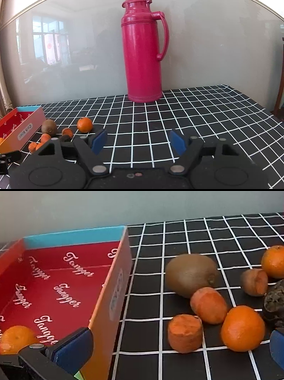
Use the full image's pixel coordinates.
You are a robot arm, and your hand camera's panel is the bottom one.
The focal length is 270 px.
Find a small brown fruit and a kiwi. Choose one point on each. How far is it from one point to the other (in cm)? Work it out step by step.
Small brown fruit: pixel (254, 282), depth ≈ 27.6 cm
Kiwi: pixel (192, 273), depth ≈ 27.4 cm
Difference across the image ≈ 6.6 cm
Depth difference = 27.6 − 27.4 = 0.2 cm
Distance = √(difference across the image² + depth difference²) = √(6.6² + 0.2²) = 6.6 cm
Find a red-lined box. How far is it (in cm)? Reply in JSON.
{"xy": [49, 290], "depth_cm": 32.1}
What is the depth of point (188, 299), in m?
0.297
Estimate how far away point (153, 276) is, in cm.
34.5
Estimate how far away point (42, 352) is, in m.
0.090
